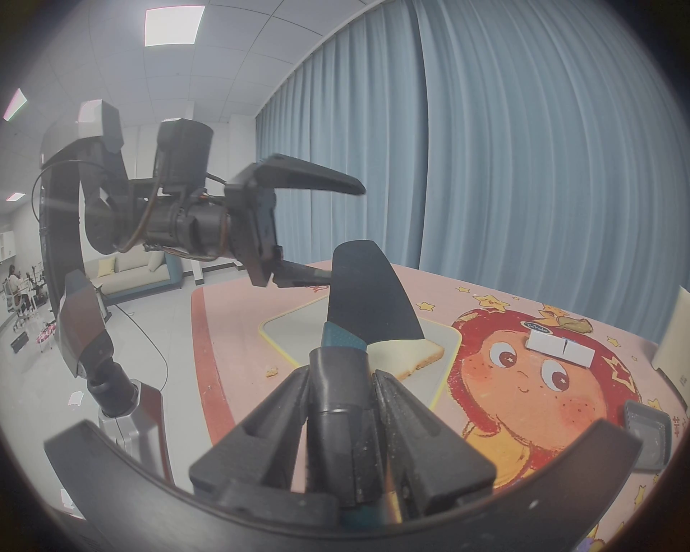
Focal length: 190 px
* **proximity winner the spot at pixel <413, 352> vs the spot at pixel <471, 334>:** the spot at pixel <413, 352>
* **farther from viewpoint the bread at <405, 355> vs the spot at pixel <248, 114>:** the spot at pixel <248, 114>
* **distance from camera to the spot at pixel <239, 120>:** 2.310 meters
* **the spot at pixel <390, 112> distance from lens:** 0.910 meters
